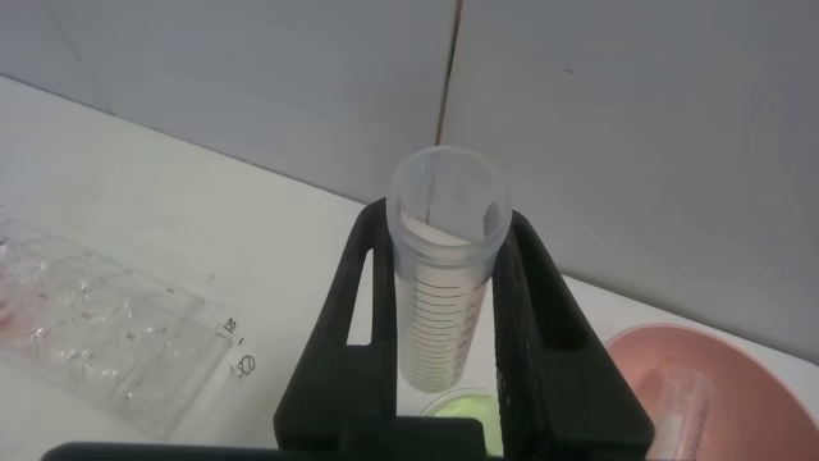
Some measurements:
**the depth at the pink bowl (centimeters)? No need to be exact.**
28 cm

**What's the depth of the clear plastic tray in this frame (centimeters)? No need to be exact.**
32 cm

